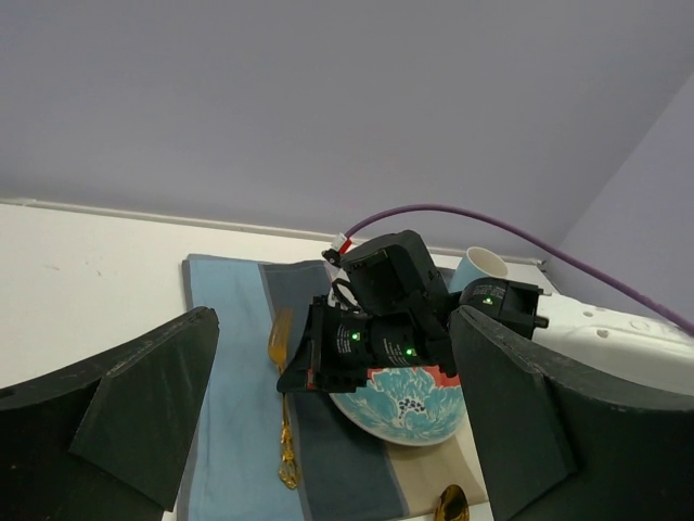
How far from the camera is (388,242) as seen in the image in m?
0.36

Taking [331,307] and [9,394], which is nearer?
[9,394]

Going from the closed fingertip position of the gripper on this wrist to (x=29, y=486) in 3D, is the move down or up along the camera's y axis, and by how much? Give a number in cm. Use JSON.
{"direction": "down", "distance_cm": 1.8}

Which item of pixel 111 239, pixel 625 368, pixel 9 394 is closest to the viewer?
pixel 9 394

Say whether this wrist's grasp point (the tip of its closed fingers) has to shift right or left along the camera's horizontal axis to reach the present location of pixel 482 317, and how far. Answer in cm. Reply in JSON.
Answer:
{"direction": "right", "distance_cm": 4.5}

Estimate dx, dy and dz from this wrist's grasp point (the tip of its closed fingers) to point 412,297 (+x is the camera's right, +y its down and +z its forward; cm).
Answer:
(5.8, 1.0, 20.8)

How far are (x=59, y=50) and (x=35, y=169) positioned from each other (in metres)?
0.19

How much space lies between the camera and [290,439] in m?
0.47

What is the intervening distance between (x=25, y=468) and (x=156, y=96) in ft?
2.15

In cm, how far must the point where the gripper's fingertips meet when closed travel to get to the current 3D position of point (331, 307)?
29.0

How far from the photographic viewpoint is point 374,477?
475mm

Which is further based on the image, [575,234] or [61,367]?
[575,234]

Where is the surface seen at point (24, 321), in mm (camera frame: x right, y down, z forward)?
(-377, 64, 485)

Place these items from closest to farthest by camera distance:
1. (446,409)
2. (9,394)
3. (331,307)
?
(9,394) < (331,307) < (446,409)

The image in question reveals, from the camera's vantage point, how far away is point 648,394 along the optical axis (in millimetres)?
71

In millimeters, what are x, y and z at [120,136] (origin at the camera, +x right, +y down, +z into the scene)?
(-345, -196, 633)

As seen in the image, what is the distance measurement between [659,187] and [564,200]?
176 mm

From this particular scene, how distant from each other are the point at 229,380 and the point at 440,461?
0.906ft

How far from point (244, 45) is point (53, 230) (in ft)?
1.26

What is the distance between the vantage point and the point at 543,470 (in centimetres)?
8.1

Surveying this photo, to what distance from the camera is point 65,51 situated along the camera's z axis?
0.55 meters

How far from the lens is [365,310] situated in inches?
15.00

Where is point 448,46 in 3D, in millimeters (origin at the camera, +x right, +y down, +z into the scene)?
(155, -348, 666)

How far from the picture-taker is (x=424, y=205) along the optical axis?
849mm

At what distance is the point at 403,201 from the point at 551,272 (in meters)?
0.48

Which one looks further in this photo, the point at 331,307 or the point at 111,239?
the point at 111,239

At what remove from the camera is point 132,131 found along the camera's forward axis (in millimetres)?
633
